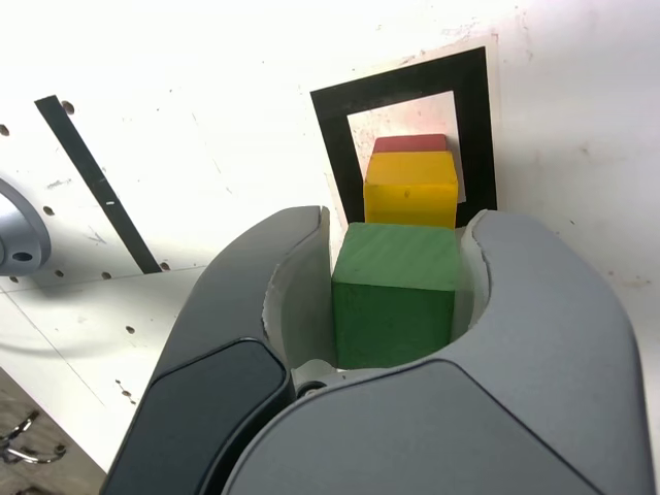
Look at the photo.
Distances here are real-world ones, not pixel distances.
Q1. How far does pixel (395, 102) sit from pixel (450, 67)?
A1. About 34 millimeters apart.

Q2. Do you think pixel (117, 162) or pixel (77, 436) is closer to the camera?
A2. Pixel (117, 162) is nearer.

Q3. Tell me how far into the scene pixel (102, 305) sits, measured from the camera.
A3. 382 millimeters.

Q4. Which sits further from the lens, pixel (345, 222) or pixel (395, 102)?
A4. Pixel (345, 222).

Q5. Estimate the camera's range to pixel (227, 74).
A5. The depth is 240 millimeters.

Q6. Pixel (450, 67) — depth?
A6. Its depth is about 216 millimeters.

